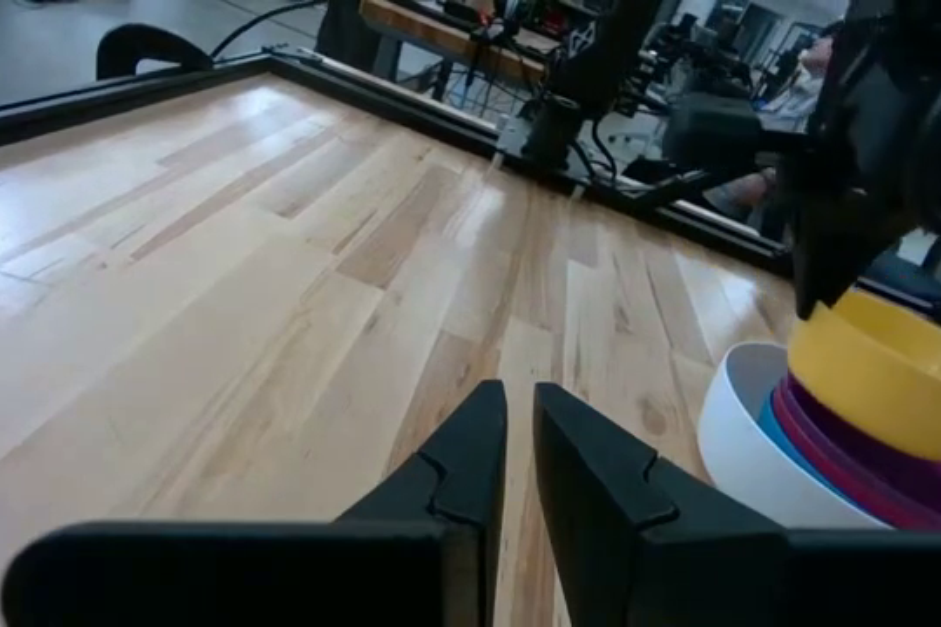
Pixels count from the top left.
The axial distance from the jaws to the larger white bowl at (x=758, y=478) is 0.148 m.
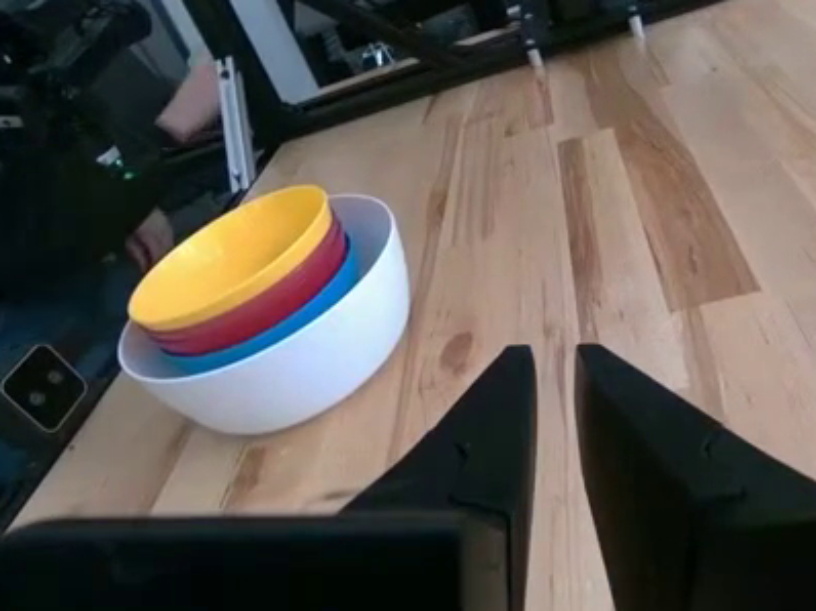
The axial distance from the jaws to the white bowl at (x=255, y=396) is 0.166 m.
